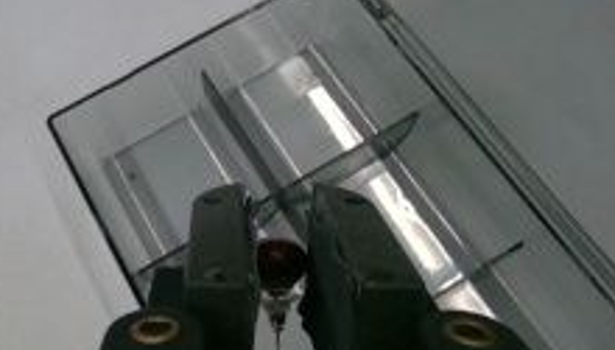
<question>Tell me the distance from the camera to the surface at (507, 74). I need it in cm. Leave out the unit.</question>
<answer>26.9</answer>
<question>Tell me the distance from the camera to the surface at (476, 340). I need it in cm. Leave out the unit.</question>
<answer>6.5</answer>
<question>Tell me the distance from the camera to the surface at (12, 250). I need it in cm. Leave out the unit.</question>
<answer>23.4</answer>
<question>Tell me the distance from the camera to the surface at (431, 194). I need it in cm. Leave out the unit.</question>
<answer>24.5</answer>
